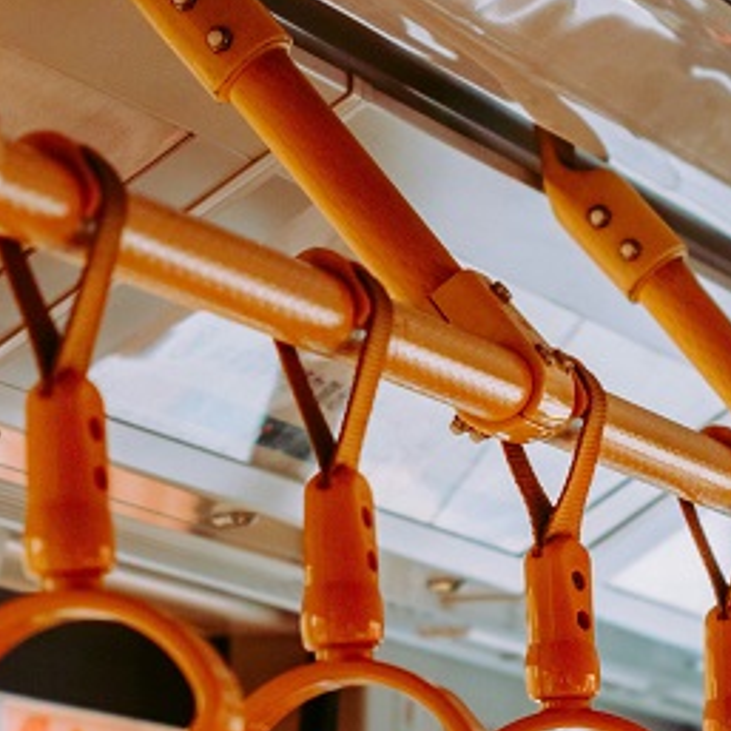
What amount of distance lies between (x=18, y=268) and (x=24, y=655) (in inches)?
108

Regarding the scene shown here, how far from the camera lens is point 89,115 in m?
2.52

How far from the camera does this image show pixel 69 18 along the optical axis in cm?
239

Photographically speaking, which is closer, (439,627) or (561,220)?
(561,220)

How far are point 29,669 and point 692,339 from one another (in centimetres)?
187

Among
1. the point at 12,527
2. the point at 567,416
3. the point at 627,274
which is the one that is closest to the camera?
the point at 567,416

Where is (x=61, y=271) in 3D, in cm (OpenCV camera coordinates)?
(-30, -9, 272)

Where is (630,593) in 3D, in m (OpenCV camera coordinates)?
(0.40, 0.35, 4.21)

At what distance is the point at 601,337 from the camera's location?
3387 millimetres

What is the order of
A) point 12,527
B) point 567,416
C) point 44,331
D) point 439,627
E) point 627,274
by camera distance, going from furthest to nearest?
1. point 439,627
2. point 12,527
3. point 627,274
4. point 567,416
5. point 44,331

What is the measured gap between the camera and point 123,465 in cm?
319

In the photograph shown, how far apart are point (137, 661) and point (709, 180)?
5.72ft

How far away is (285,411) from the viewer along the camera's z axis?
10.6 feet

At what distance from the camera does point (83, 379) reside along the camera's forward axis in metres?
1.48

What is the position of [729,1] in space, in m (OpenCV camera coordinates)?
(0.34, -0.34, 2.62)

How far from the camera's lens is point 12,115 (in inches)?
97.0

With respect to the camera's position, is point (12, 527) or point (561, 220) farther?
point (12, 527)

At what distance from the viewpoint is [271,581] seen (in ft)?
13.0

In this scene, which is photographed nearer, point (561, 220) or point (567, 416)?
point (567, 416)

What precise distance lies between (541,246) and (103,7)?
85 cm

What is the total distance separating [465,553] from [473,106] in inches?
43.5

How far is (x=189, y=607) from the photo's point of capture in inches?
171

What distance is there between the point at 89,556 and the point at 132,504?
197 cm
